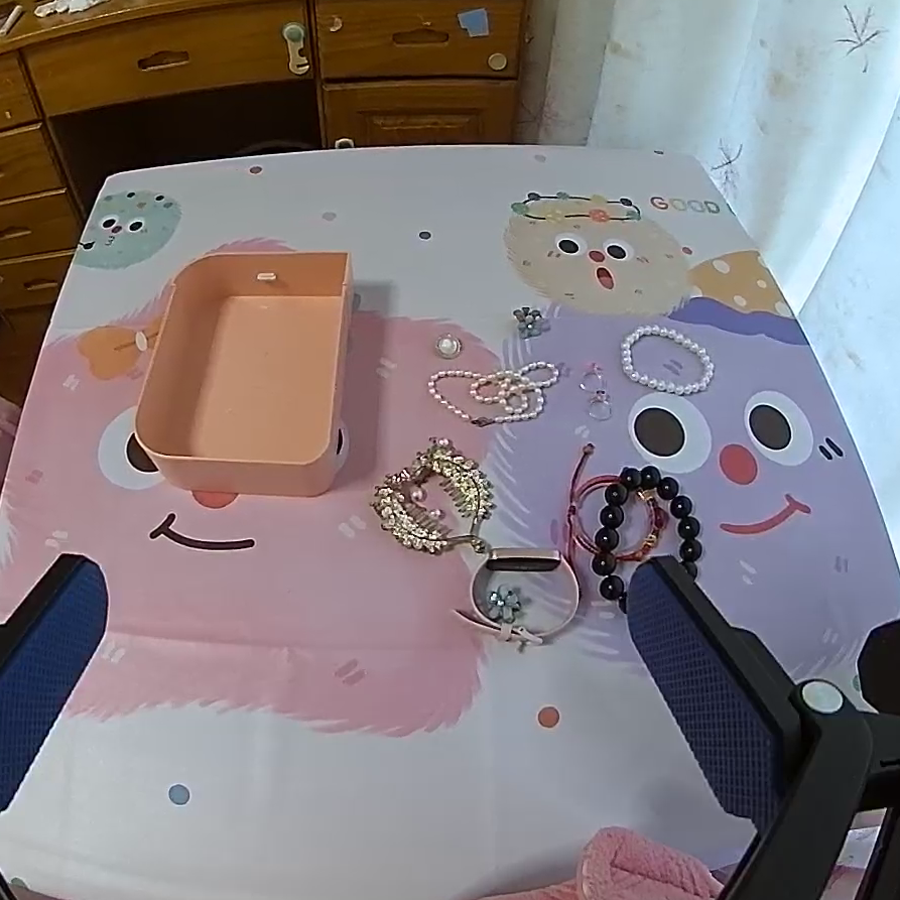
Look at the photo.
Operator: Based on this photo, what's the distance between the small dark flower ornament near (527,320) and the wooden desk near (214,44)? No need to be exact.
Robot: 0.73 m.
Operator: What's farther from the viewpoint: the wooden desk or the round stud?
Robot: The wooden desk.
Operator: What's the peach tray's width? No need to be exact.
Robot: 0.14 m.
Operator: Compute the depth of the peach tray in camera coordinates. No need to be exact.
Robot: 0.45 m.
Operator: Is the table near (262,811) nearer to the camera than the small dark flower ornament, or the other way round?
Robot: The table.
